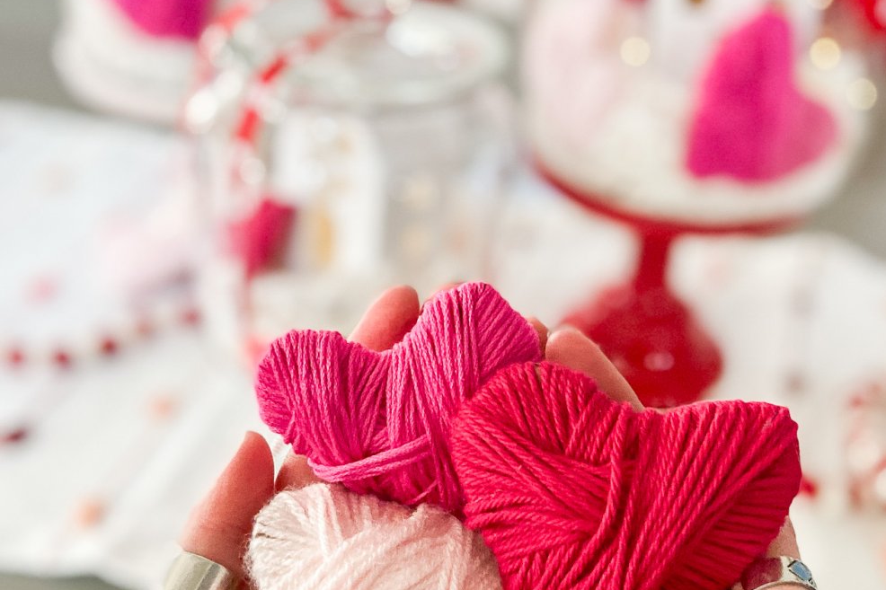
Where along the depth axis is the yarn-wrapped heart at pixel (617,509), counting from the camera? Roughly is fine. 44 centimeters
